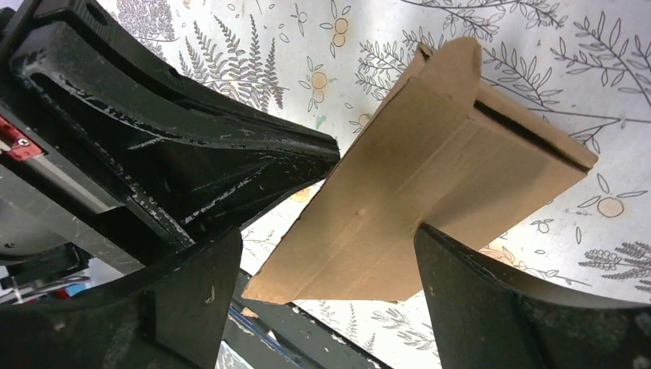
Input: I'd like to know how much farther the spot at pixel (423, 248) is than the spot at pixel (448, 130) from where the camera is.
Output: 2.7 cm.
Input: What distance is the spot at pixel (624, 210) from the camera at?
Output: 14.6 cm.
Input: Tell me: the spot at pixel (574, 278) or the spot at pixel (620, 17), which is nearer the camera?
Output: The spot at pixel (620, 17).
Input: What is the distance between the spot at pixel (571, 48) and the spot at pixel (620, 17), measured point to point?
Output: 1.7 cm.
Input: Tell me the distance between the camera and the spot at pixel (380, 264).
Output: 15.8 cm.
Input: Find the distance between the spot at pixel (624, 210) and the spot at pixel (448, 130).
Output: 10.5 cm.
Input: What's the distance from my viewpoint to the spot at pixel (571, 48)?
Output: 14.3 cm.
